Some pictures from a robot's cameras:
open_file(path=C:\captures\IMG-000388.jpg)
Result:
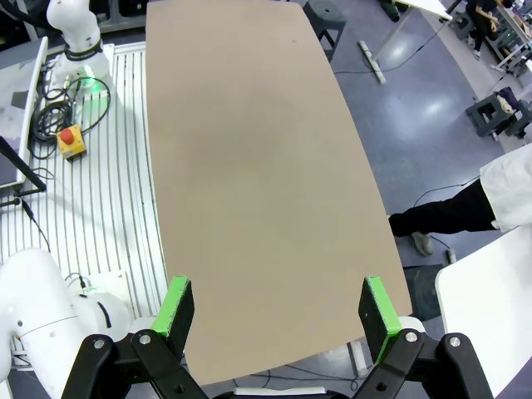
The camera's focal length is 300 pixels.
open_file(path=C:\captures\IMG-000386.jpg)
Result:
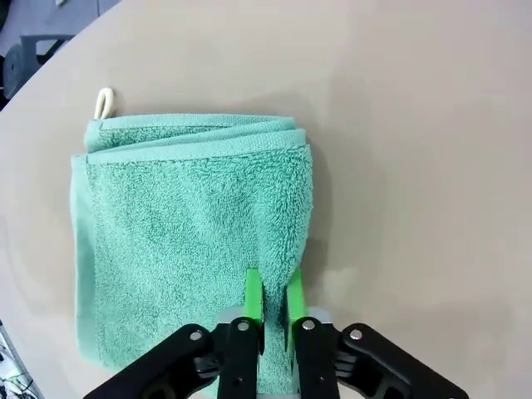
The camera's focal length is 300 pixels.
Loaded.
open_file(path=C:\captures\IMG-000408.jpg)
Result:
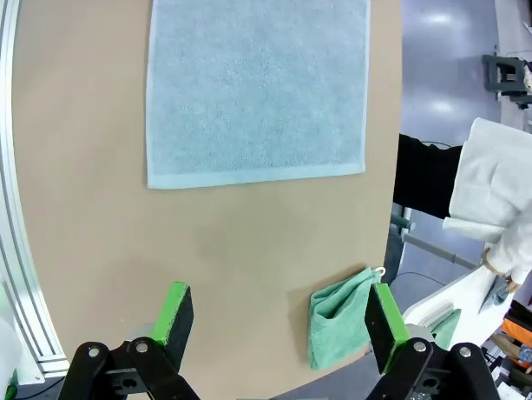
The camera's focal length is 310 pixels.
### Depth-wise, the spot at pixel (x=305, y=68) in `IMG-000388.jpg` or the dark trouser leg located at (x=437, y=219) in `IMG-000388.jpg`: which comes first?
Going with the spot at pixel (x=305, y=68) in `IMG-000388.jpg`.

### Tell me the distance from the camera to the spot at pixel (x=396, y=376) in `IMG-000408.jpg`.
I'd say 0.08 m.

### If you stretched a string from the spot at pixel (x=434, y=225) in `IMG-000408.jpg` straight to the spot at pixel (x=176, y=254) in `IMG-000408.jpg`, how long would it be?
roughly 2.31 m

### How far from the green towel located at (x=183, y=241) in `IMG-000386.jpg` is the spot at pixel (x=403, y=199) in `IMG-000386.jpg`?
I get 0.11 m.

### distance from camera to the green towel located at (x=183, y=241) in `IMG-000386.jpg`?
Roughly 0.15 m from the viewpoint.

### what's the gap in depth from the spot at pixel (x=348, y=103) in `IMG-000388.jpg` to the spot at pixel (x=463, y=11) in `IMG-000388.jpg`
Around 1.09 m, I think.

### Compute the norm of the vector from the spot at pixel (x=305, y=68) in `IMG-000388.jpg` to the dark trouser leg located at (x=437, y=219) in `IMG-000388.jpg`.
~1.02 m

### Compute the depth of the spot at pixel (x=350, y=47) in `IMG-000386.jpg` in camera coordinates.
0.13 m from the camera.

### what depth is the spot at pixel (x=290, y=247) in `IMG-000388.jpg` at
About 0.71 m from the camera.

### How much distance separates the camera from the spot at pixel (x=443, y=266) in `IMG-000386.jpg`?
The depth is 0.14 m.

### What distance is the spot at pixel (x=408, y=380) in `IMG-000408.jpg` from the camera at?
0.07 m, roughly.

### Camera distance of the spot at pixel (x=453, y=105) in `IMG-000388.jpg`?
Roughly 2.55 m.

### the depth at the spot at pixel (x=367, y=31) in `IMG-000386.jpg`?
It's about 0.12 m away.

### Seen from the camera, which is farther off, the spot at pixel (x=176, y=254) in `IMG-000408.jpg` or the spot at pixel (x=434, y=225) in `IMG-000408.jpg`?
The spot at pixel (x=434, y=225) in `IMG-000408.jpg` is the more distant one.

